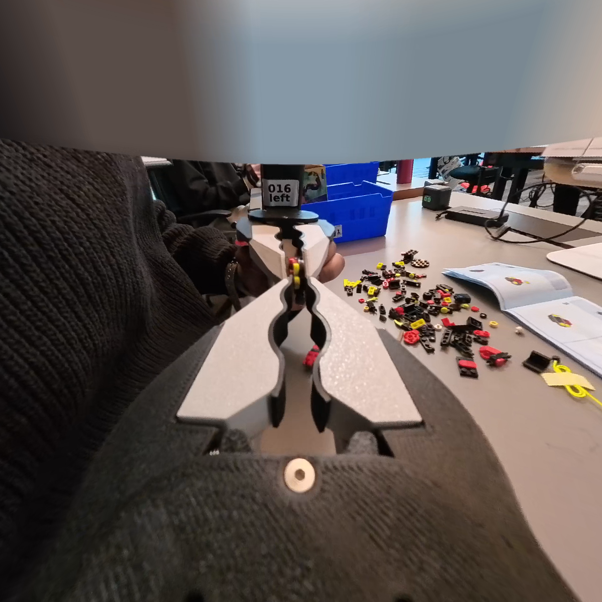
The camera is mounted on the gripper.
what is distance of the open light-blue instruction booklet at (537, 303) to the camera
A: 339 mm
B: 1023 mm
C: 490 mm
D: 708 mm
A
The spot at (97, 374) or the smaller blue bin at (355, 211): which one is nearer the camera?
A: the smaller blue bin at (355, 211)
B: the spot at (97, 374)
B
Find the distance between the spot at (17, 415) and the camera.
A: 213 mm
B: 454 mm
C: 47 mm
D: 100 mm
D
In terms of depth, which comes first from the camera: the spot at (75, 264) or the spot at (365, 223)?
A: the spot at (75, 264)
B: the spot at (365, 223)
A
